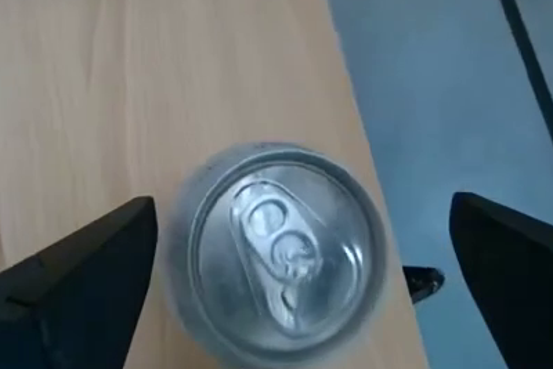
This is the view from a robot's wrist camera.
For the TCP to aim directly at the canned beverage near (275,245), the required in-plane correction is 0.7 cm to the left and 0.8 cm down.
